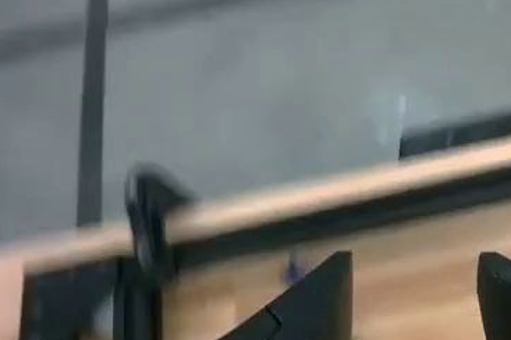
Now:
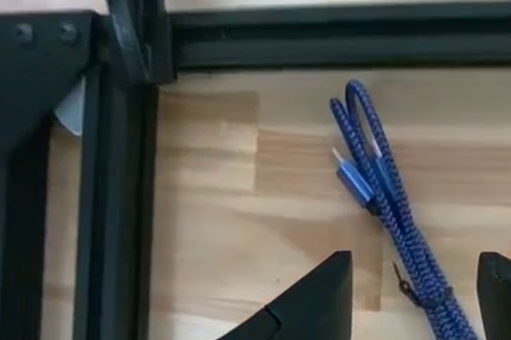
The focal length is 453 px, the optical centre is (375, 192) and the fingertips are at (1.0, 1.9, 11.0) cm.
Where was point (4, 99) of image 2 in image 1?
[54, 321]
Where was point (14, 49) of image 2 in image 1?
[62, 286]
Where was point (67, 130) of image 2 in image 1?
[95, 335]
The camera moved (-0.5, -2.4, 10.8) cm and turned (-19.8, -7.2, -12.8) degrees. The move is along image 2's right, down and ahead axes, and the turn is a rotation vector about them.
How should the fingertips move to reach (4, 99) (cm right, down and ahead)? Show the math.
In image 1: (54, 321)
Lens distortion: small
Without the rotation = (54, 321) rotated by (19.8, 7.2, 12.8) degrees = (134, 97)
Parallax in x = 134 - 4 = 130 px
Pixels from centre = 134 - 375 = -241 px
Depth = (focal length * move right - pixels from centre * move ahead) / parallax = (453 * (-0.5) - (-241) * 10.8) / 130 = (-226.5 - (-2602.8)) / 130 = 2376.3 / 130 = 18.3 cm
Right of the camera: about -15.3 cm
Down from the camera: about -3.8 cm
Offset = (right, down, depth) - fingertips = (-15.3, -3.8, 18.3) - (1.0, 1.9, 11.0) = (-16.3, -5.7, 7.3) cm
Between the fingers? no
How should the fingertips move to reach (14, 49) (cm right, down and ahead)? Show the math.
In image 1: (62, 286)
Lens distortion: small
Without the rotation = (62, 286) rotated by (19.8, 7.2, 12.8) degrees = (141, 66)
Parallax in x = 141 - 14 = 127 px
Pixels from centre = 141 - 375 = -234 px
Depth = (focal length * move right - pixels from centre * move ahead) / parallax = (453 * (-0.5) - (-234) * 10.8) / 127 = (-226.5 - (-2527.2)) / 127 = 2300.7 / 127 = 18.1 cm
Right of the camera: about -14.7 cm
Down from the camera: about -5.8 cm
Offset = (right, down, depth) - fingertips = (-14.7, -5.8, 18.1) - (1.0, 1.9, 11.0) = (-15.7, -7.7, 7.1) cm
Between the fingers? no
